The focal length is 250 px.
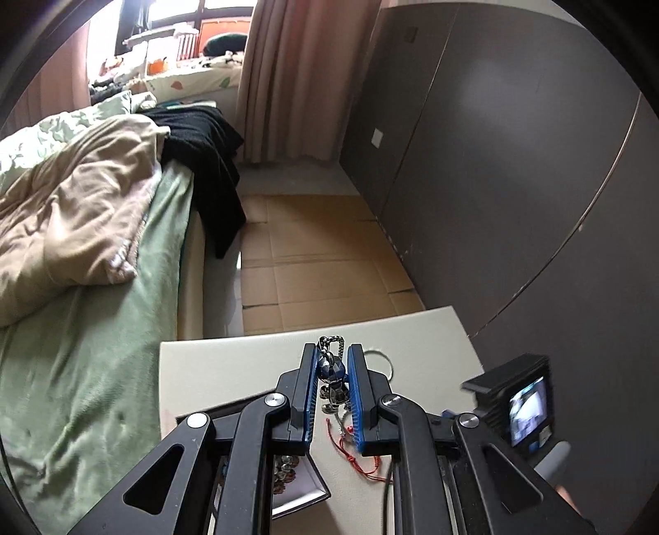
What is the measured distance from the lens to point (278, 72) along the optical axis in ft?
3.149

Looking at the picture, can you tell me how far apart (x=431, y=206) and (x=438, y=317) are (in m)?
0.646

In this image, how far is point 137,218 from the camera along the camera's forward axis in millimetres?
358

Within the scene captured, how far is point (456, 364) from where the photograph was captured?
12.90 inches

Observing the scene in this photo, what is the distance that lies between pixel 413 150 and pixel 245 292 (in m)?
0.877

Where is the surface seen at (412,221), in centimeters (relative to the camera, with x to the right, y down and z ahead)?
(33.9, -26.8, 100.0)

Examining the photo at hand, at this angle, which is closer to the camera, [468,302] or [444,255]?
[468,302]

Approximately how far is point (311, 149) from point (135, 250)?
1397 millimetres

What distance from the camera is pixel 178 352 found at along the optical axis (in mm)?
262

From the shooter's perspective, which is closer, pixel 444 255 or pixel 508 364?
pixel 508 364

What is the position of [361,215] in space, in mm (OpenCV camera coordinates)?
(155, -363, 1274)

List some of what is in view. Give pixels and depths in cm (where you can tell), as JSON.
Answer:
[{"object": "white table", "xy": [230, 362], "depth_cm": 27.4}, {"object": "silver chain necklace", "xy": [332, 370]}]

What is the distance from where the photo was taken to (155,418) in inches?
8.44

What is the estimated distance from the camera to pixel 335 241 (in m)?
1.112

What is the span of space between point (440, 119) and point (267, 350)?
945mm

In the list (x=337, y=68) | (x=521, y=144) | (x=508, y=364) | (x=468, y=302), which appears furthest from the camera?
(x=337, y=68)

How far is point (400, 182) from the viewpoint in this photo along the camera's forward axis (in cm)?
103.7

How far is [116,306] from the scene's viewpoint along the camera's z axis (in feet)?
0.890
